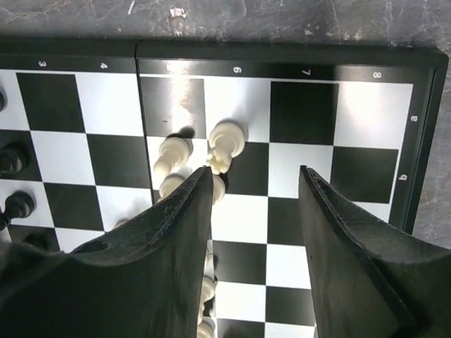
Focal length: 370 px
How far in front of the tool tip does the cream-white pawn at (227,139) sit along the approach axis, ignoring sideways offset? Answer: Approx. 2.8 cm.
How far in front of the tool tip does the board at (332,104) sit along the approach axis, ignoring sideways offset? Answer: Approx. 3.8 cm.
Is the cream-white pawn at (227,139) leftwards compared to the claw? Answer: Yes.
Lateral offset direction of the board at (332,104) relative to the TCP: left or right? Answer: Right.
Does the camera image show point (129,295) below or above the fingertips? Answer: Below.
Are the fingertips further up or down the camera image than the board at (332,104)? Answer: Down.
